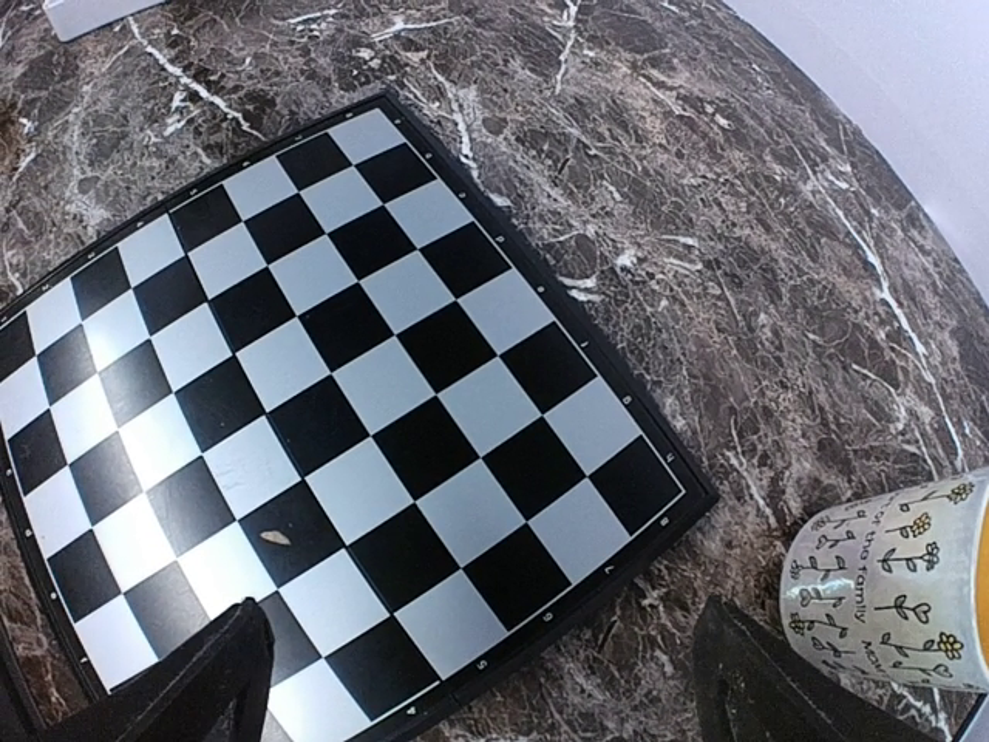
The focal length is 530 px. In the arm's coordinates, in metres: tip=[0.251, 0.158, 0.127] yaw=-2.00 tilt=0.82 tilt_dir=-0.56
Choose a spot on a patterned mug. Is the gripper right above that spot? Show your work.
Patterned mug: pixel (884, 586)
Going straight down, the gripper lands at: (446, 604)
Offset right in the image ≈ 0.158 m
Offset up in the image ≈ -0.008 m (measured in the arm's xy plane; from this camera angle, the point appears above the landing spot)
Image right, in the arm's axes = (cos(yaw), sin(yaw)) = (cos(-2.00), sin(-2.00)) = (-0.416, -0.909)
Image up, in the arm's axes = (-sin(yaw), cos(yaw)) = (0.909, -0.416)
Move = offset right · image right + offset up · image up = 0.158 · (-0.416, -0.909) + (-0.008) · (0.909, -0.416) = (-0.073, -0.140) m
Target = tip + move = (0.251, 0.158) + (-0.073, -0.140) = (0.178, 0.018) m
Length of the move = √((-0.073)² + (-0.140)²) = 0.158 m
Lined up (within 0.02 m)? 0.158 ≥ 0.02, so no
